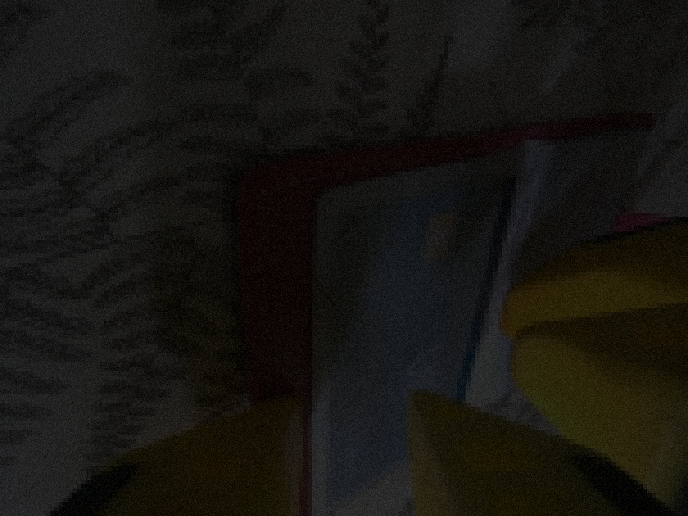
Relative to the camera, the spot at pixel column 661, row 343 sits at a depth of 8cm.
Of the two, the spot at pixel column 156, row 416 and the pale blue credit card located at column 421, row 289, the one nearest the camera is the spot at pixel column 156, row 416.
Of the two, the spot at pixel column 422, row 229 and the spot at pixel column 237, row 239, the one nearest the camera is the spot at pixel column 237, row 239.
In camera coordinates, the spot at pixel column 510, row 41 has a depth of 9cm.
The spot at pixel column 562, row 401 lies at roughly 9cm from the camera.
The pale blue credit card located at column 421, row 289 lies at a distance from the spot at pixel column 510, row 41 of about 6cm.
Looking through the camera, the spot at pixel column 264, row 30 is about 6cm away.
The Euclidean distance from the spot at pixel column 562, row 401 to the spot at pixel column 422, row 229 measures 5cm.
